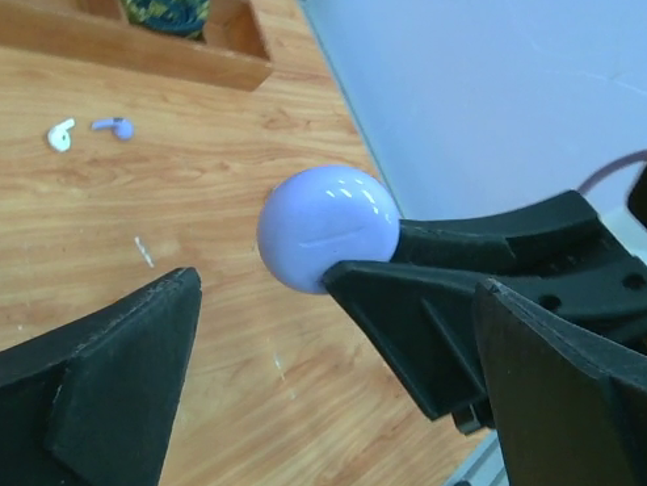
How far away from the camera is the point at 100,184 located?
39.6 centimetres

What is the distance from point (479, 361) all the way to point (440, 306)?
0.032 meters

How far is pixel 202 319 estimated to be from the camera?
1.344 ft

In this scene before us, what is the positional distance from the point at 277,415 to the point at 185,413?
0.267 ft

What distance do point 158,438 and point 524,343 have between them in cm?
8.6

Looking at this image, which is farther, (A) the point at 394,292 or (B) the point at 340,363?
(B) the point at 340,363

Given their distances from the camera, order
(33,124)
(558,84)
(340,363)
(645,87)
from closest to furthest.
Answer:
(33,124)
(340,363)
(645,87)
(558,84)

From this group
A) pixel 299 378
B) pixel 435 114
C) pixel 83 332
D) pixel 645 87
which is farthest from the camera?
pixel 435 114

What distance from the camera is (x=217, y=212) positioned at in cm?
46.8

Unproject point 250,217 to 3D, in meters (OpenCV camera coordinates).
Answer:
(-0.070, -0.025, 0.494)

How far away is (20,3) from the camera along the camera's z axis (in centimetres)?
35.7

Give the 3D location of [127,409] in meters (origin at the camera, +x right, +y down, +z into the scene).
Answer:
(-0.039, 0.033, 0.105)

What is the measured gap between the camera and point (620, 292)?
18.0cm

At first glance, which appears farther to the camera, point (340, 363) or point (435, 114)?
point (435, 114)

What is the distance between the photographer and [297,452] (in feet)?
1.370

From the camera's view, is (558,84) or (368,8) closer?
(558,84)

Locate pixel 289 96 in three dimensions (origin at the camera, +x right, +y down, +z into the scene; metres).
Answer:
(-0.042, -0.181, 0.628)

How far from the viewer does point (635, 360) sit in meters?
0.087

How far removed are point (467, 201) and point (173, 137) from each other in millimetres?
429

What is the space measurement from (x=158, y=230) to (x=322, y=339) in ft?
0.599

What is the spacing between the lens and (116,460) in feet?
0.329

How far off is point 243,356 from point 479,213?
0.432 metres

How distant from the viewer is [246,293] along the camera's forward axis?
45.1 cm
